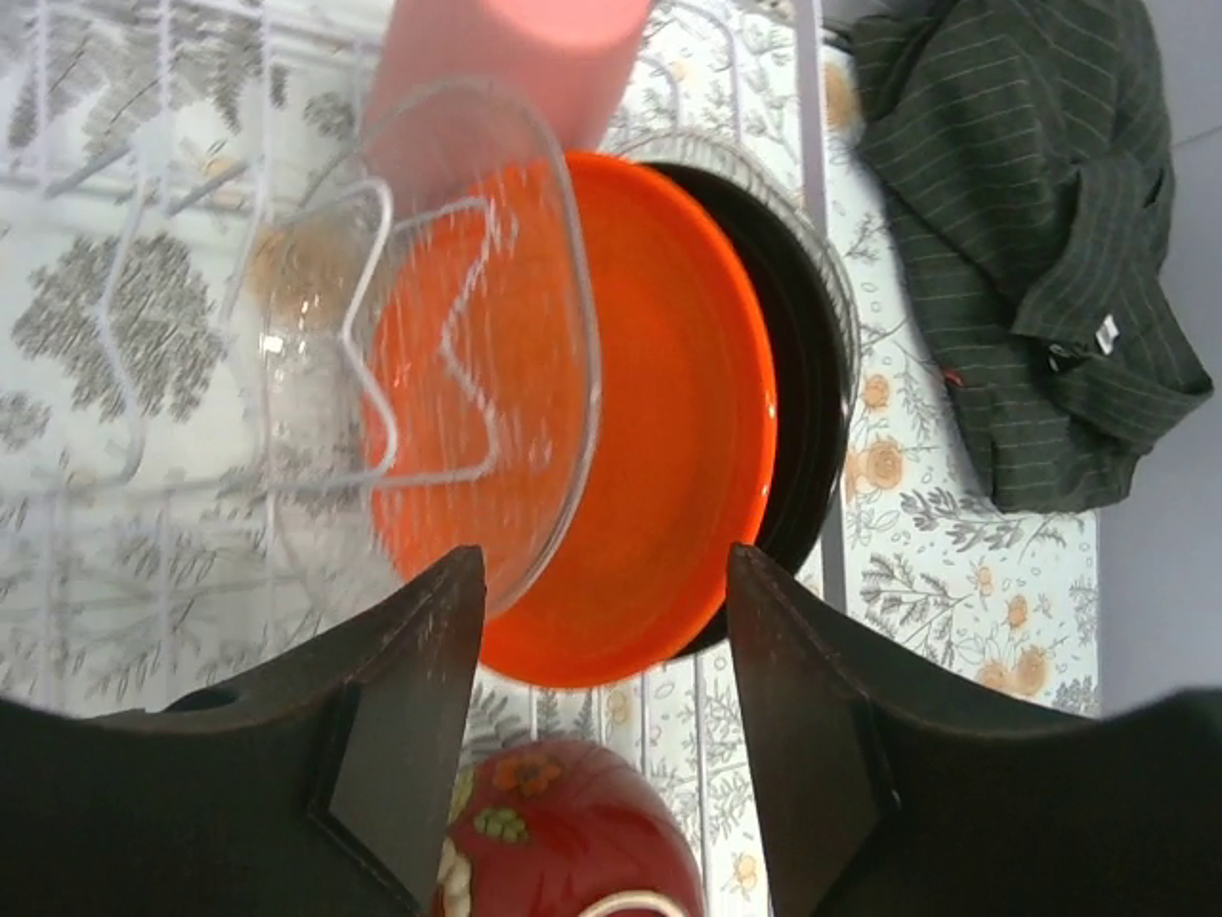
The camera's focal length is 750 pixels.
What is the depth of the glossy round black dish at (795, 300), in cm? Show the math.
True size ≈ 9.3 cm
Edges: (725, 179), (822, 520)
Apparent size = √((822 − 725)² + (520 − 179)²) = 355 px
Distance = focal length × true size ÷ apparent size = 750 × 9.3 ÷ 355 = 19.6 cm
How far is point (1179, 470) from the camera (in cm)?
50.0
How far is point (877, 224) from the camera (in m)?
0.42
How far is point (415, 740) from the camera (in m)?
0.10
